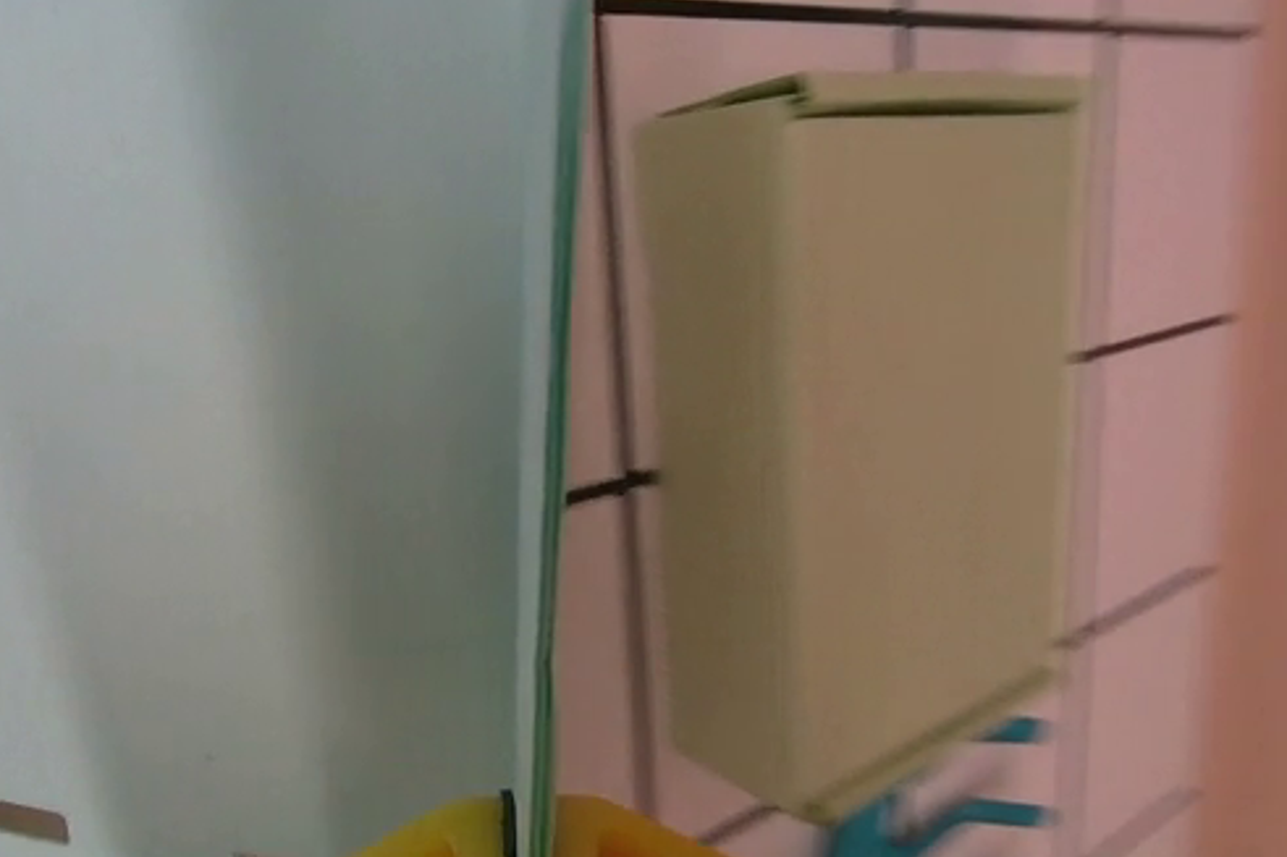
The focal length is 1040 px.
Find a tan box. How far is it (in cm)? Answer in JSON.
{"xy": [861, 239], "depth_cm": 20.1}
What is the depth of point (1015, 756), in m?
0.347
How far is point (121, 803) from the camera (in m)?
0.188
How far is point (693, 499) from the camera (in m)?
0.227
